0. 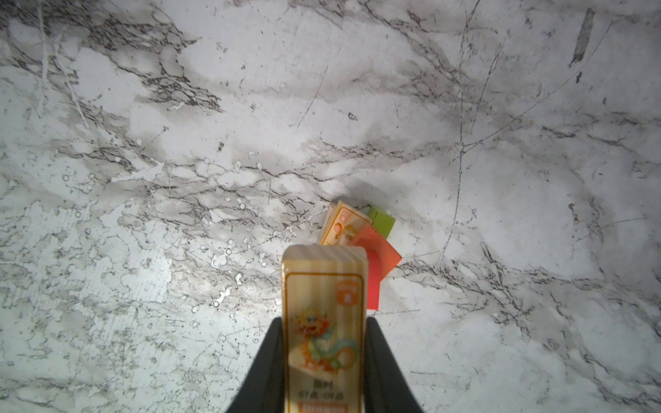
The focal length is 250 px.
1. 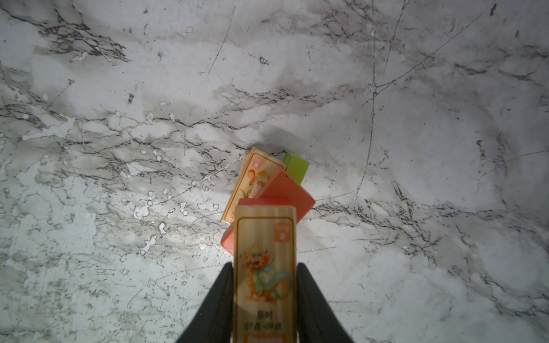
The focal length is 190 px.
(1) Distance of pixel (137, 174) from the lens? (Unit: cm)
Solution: 17.2 centimetres
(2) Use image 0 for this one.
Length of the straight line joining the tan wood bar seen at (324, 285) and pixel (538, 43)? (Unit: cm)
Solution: 26.8 centimetres
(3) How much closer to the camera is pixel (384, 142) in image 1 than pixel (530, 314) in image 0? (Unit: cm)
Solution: 5.9 centimetres
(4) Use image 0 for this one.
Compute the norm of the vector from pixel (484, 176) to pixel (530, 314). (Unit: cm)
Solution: 12.9 centimetres
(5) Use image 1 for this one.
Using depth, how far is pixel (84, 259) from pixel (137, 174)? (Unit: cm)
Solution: 9.7 centimetres
